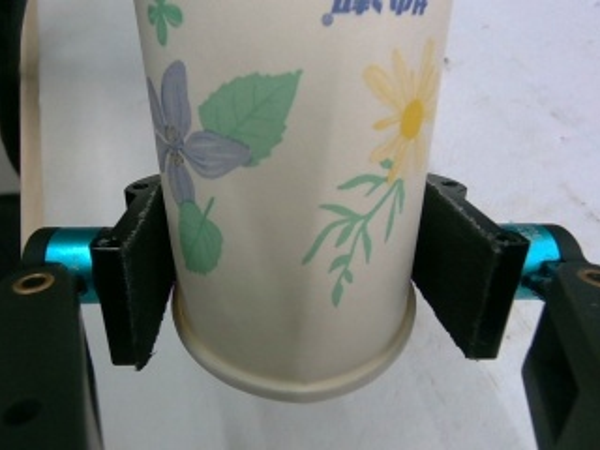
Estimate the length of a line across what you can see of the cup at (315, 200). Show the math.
Actual span ≈ 5.3 cm
Endpoints: (164, 200), (422, 200)
Span in the image = 422 - 164 = 258 px
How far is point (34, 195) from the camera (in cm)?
21.0
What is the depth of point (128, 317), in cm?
8.1
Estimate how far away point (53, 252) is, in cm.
8.3
